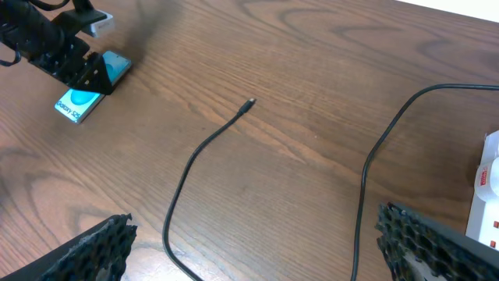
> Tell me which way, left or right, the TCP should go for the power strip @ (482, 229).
right
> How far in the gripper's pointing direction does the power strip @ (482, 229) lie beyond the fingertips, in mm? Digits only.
137
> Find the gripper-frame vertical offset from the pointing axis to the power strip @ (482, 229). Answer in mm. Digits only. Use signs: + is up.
-131
